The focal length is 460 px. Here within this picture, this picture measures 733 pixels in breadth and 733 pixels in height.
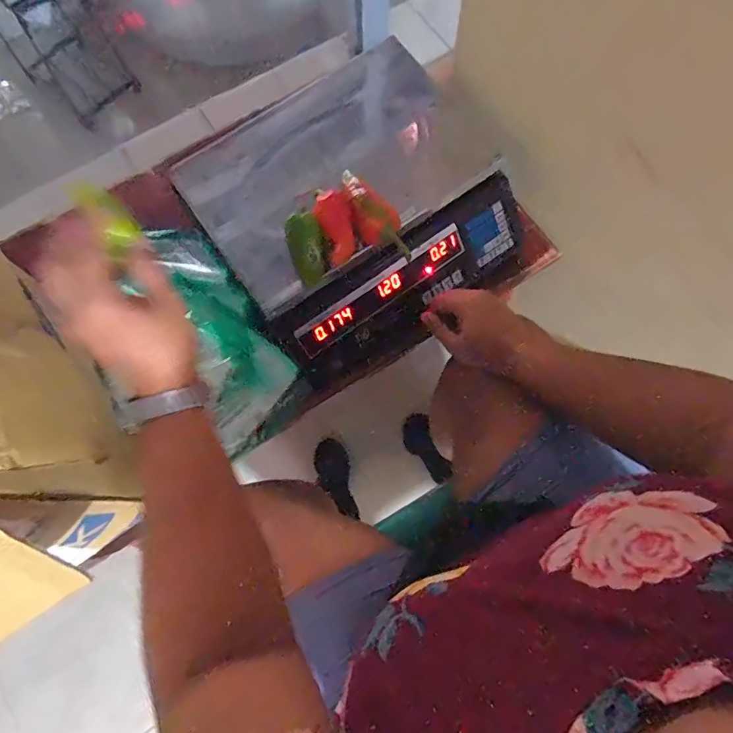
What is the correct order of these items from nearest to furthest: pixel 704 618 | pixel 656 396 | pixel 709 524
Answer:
pixel 704 618, pixel 709 524, pixel 656 396

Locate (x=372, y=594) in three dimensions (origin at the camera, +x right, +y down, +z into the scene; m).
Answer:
(0.006, 0.219, 0.444)

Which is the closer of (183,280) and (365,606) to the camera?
(365,606)

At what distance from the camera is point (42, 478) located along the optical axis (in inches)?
14.24

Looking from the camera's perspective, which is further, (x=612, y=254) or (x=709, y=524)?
(x=612, y=254)

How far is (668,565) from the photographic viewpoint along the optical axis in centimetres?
20.8

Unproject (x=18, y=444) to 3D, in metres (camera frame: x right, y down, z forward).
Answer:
(-0.250, 0.056, 0.332)

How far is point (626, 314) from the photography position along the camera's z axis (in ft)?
1.954

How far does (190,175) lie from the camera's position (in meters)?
0.518

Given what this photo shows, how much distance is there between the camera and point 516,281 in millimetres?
622

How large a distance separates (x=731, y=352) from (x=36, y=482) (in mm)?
666

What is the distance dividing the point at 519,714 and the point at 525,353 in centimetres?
35.2

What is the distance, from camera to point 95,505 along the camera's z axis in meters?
0.433

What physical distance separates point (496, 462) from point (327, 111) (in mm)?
450

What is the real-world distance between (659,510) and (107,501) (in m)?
0.453

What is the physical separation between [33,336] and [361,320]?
1.128ft

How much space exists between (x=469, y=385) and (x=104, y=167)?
1.089 m

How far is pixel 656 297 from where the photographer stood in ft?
1.736

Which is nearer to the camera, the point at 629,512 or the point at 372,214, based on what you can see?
the point at 629,512

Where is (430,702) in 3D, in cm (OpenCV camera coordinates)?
(2.8, 14.5, 19.9)

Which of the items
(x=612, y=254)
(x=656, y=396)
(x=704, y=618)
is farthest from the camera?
(x=612, y=254)

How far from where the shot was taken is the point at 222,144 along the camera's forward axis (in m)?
0.532

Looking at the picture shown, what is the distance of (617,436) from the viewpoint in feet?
1.371
